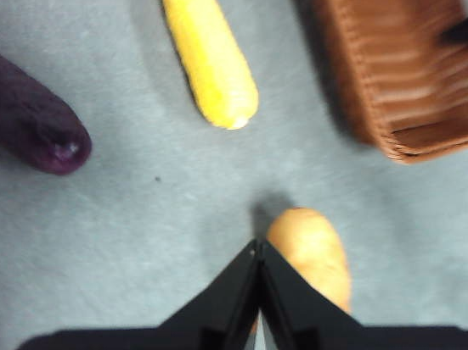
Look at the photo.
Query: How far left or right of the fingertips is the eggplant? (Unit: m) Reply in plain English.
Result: I need to move sideways to line up with the eggplant, and the move is 0.128 m to the left.
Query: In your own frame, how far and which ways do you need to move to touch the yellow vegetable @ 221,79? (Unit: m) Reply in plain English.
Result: The three-part move needed to put the fingertips on the yellow vegetable @ 221,79 is 0.027 m to the left, 0.039 m up and 0.176 m forward.
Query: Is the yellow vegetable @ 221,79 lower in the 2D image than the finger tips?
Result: No.
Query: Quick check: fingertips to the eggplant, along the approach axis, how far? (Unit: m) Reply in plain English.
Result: Projected onto the approach axis, the distance from the fingertips to the eggplant comes to 0.095 m.
